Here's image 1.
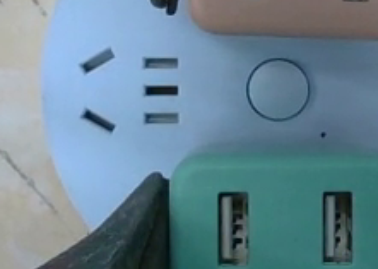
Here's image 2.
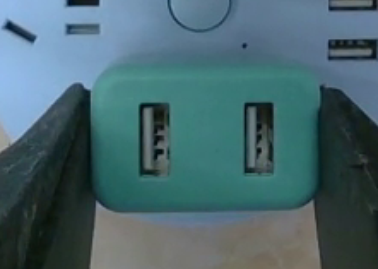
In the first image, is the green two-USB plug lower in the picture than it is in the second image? Yes.
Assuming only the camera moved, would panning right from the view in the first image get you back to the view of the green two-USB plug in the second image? Yes.
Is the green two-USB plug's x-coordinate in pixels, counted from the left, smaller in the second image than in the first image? Yes.
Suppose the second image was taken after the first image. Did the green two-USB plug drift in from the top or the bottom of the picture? The bottom.
